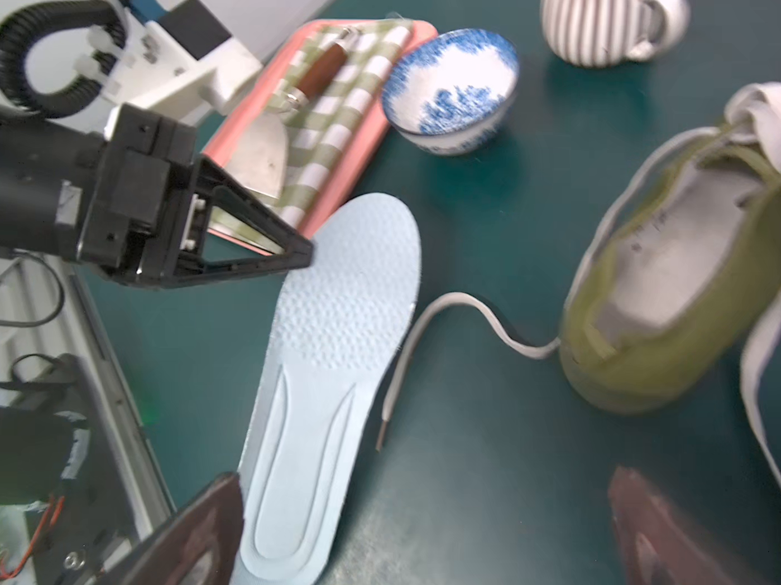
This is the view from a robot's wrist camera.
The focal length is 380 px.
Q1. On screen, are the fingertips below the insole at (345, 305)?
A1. yes

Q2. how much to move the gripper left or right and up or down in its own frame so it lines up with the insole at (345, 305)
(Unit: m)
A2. left: 0.050 m, then down: 0.038 m

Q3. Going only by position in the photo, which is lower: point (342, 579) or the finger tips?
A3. point (342, 579)

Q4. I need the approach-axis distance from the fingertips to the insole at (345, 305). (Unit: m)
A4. 0.158 m

